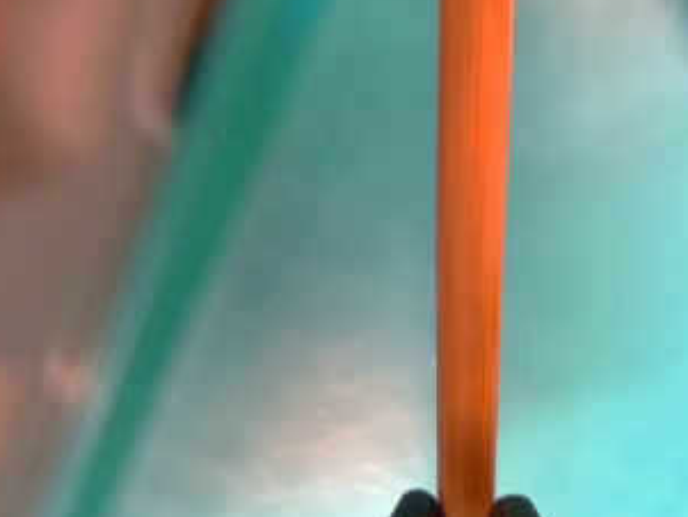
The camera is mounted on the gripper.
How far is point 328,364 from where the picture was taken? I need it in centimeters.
18.9cm

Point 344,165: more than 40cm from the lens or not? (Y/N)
N

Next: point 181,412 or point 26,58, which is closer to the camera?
Point 26,58

